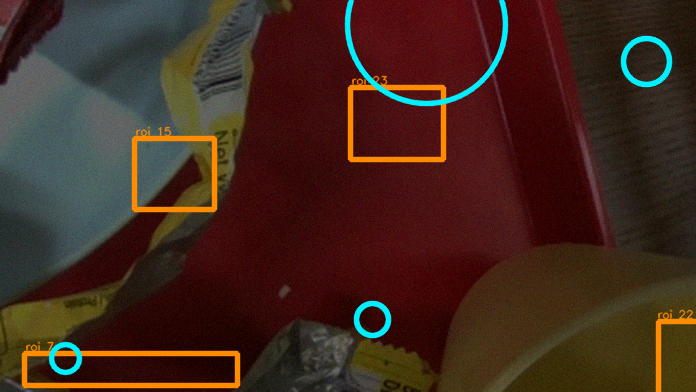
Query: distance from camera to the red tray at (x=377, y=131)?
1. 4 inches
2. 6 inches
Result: 2. 6 inches
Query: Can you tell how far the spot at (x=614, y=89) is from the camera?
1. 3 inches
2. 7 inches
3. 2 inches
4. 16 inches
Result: 2. 7 inches
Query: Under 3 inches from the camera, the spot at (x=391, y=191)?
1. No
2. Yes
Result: 1. No
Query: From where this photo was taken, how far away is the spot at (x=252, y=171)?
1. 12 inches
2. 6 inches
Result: 2. 6 inches
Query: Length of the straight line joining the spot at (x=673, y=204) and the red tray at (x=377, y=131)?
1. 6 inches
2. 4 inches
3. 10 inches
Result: 2. 4 inches
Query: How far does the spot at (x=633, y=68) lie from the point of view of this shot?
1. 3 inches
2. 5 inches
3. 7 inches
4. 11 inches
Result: 3. 7 inches
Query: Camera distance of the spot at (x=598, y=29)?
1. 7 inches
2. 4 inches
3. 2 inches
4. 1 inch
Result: 1. 7 inches
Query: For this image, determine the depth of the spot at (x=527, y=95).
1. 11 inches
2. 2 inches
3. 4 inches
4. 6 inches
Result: 4. 6 inches
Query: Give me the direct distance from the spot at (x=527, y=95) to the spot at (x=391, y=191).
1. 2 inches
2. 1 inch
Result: 1. 2 inches
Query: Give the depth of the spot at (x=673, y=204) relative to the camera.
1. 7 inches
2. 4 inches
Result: 1. 7 inches
